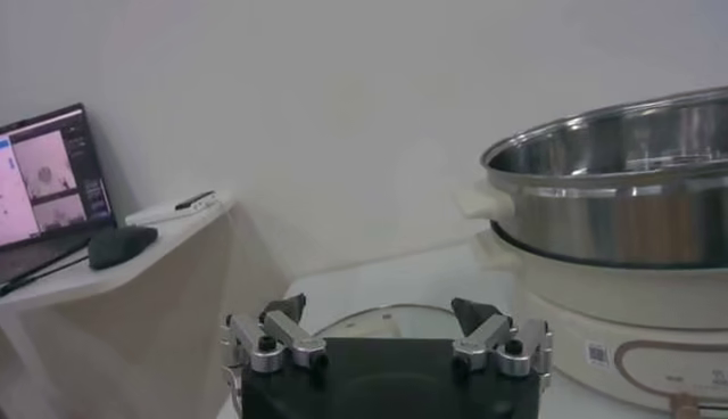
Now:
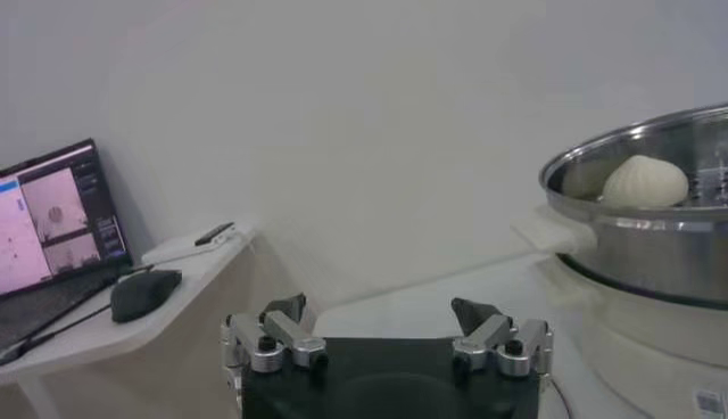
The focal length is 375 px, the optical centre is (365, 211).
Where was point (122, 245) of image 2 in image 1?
[107, 207]
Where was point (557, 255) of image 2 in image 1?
[491, 225]
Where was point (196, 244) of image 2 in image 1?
[176, 208]
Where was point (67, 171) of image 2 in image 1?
[57, 133]
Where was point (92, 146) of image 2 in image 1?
[82, 110]
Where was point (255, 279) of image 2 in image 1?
[233, 247]
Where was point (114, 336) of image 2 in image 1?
[89, 279]
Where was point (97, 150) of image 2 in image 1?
[86, 115]
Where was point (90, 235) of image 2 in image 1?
[77, 195]
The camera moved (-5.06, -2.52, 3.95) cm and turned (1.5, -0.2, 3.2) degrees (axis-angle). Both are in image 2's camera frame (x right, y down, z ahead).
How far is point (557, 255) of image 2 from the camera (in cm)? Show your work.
Match in image 1: (491, 225)
Lens distortion: small
Without the rotation = (491, 225) rotated by (-1.5, 0.2, -3.2) degrees = (493, 228)
Disparity in x = 493 - 557 = -64 px
Pixels from centre = 493 - 365 = 128 px
Depth = (focal length × move right - pixels from centre × move ahead) / disparity = (375 × (-5.06) - 128 × 3.95) / (-64) = (-1897.5 - 505.6) / (-64) = -2403.1 / (-64) = 37.5 cm
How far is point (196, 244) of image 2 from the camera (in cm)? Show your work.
Match in image 1: (176, 208)
Lens distortion: small
Without the rotation = (176, 208) rotated by (-1.5, 0.2, -3.2) degrees = (178, 228)
Disparity in x = 178 - 196 = -18 px
Pixels from centre = 178 - 365 = -187 px
Depth = (focal length × move right - pixels from centre × move ahead) / disparity = (375 × (-5.06) - (-187) × 3.95) / (-18) = (-1897.5 - (-738.65)) / (-18) = -1158.85 / (-18) = 64.4 cm
